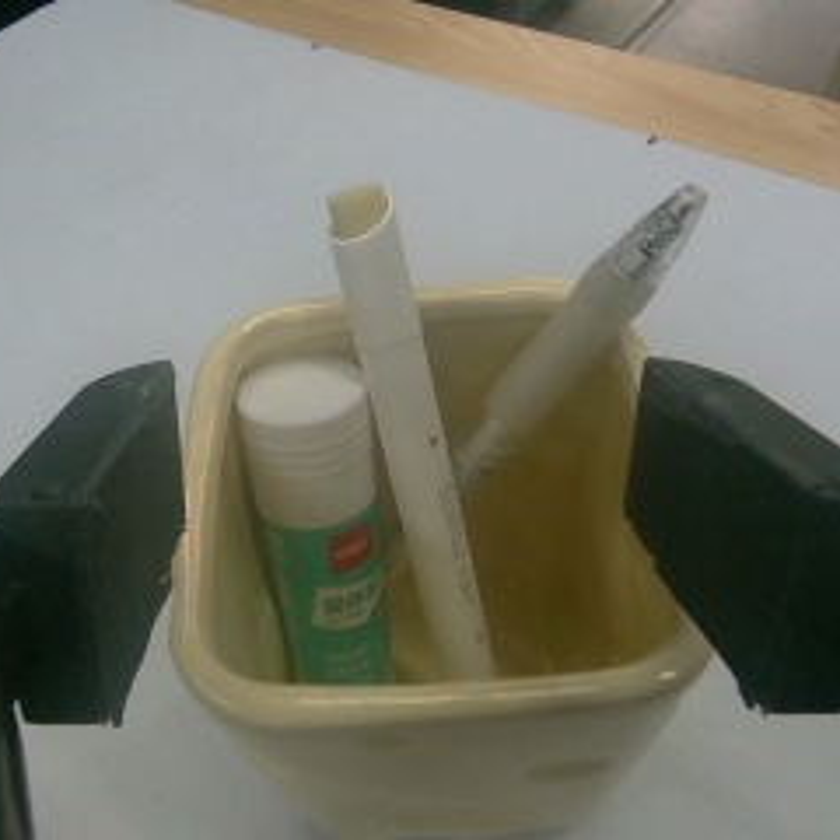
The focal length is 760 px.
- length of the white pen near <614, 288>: 6.7 cm
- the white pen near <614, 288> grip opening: 1.0 cm
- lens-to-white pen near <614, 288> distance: 12.7 cm
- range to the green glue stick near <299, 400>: 14.3 cm
